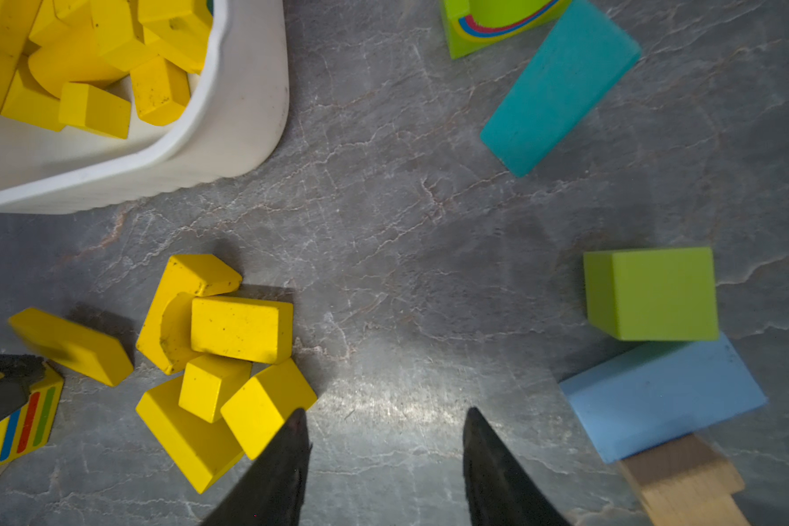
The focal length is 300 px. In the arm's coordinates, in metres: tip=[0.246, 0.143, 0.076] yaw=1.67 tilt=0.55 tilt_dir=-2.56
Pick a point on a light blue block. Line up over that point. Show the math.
Light blue block: pixel (671, 388)
Going straight down, the gripper lands at: (416, 364)
Offset right in the picture ≈ 0.102 m
Offset up in the picture ≈ 0.005 m, ignoring height (the point only appears below the landing spot because of the viewpoint)
Picture right, in the arm's axes = (cos(yaw), sin(yaw)) = (cos(1.67), sin(1.67)) = (-0.099, 0.995)
Picture up, in the arm's axes = (-sin(yaw), cos(yaw)) = (-0.995, -0.099)
Move = offset right × picture right + offset up × picture up = 0.102 × (-0.099, 0.995) + 0.005 × (-0.995, -0.099) = (-0.015, 0.101) m
Goal = tip + move = (0.246, 0.143) + (-0.015, 0.101) = (0.231, 0.244) m
Length of the move = √((-0.015)² + 0.101²) = 0.102 m
Lined up before moving (within 0.02 m)? 0.102 ≥ 0.02, so no
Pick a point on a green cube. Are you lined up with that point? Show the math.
Green cube: pixel (650, 288)
Going straight down, the gripper lands at: (416, 364)
Offset right in the picture ≈ 0.088 m
Offset up in the picture ≈ 0.042 m
Picture right, in the arm's axes = (cos(yaw), sin(yaw)) = (cos(1.67), sin(1.67)) = (-0.099, 0.995)
Picture up, in the arm's axes = (-sin(yaw), cos(yaw)) = (-0.995, -0.099)
Move = offset right × picture right + offset up × picture up = 0.088 × (-0.099, 0.995) + 0.042 × (-0.995, -0.099) = (-0.051, 0.083) m
Goal = tip + move = (0.246, 0.143) + (-0.051, 0.083) = (0.195, 0.226) m
Length of the move = √((-0.051)² + 0.083²) = 0.097 m
Lined up (within 0.02 m)? 0.097 ≥ 0.02, so no
